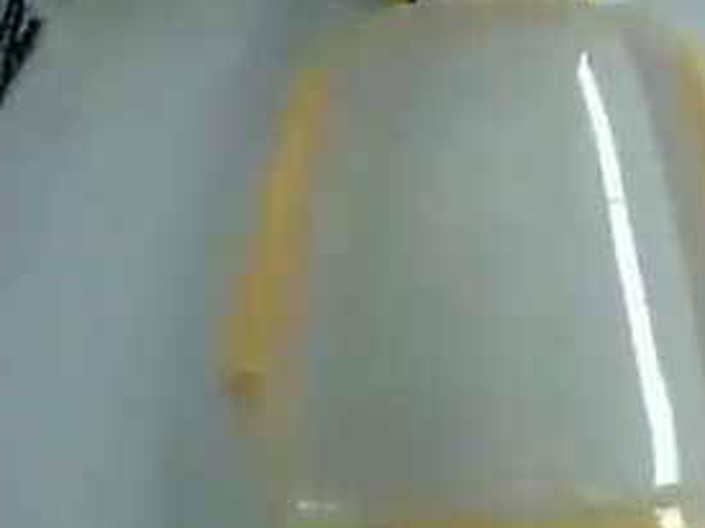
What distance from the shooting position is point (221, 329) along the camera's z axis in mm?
170

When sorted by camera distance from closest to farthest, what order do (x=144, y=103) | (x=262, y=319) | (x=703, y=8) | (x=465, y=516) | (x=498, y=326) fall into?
(x=465, y=516), (x=498, y=326), (x=262, y=319), (x=703, y=8), (x=144, y=103)

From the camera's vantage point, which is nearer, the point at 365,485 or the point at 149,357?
the point at 365,485

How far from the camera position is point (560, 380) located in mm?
132

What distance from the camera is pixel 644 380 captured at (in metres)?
0.125

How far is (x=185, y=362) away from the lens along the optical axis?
16.8 cm

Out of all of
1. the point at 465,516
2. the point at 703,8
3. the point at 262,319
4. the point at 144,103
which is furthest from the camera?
the point at 144,103

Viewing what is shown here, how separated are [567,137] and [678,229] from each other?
0.050 m

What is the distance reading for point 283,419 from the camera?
0.149 metres

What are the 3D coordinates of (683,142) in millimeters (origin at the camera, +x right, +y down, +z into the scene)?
(111, -46, 159)

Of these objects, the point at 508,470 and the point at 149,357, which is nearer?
the point at 508,470

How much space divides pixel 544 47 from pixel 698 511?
0.180 meters

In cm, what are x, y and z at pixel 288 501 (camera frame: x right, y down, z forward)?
(-2.0, 6.2, 13.7)

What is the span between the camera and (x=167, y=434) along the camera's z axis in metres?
0.157

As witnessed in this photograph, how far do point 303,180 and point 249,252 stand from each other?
3.2cm

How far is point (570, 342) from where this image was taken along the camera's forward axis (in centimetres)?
13.6

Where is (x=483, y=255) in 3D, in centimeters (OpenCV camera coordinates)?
(3.8, -0.3, 15.7)

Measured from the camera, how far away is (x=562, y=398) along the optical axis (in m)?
0.129

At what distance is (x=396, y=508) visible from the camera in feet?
0.419

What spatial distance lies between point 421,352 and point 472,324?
16 millimetres

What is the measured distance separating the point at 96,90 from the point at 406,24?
178 millimetres

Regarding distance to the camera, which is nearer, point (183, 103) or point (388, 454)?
point (388, 454)

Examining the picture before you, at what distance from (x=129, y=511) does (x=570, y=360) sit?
142 millimetres
